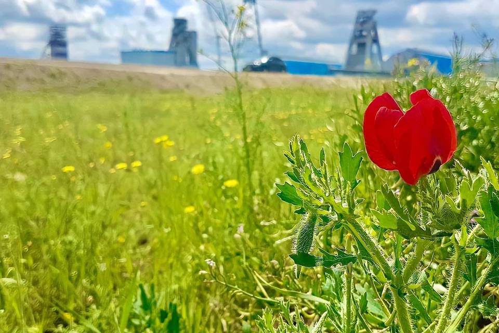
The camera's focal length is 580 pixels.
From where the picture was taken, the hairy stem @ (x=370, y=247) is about 13.5 in away.
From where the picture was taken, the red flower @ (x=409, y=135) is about 13.3 in away.
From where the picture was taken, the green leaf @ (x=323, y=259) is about 13.4 in away.
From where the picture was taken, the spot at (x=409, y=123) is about 13.3 in away.
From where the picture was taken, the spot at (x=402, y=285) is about 13.7 in away.
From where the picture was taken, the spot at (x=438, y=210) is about 13.0 in away.
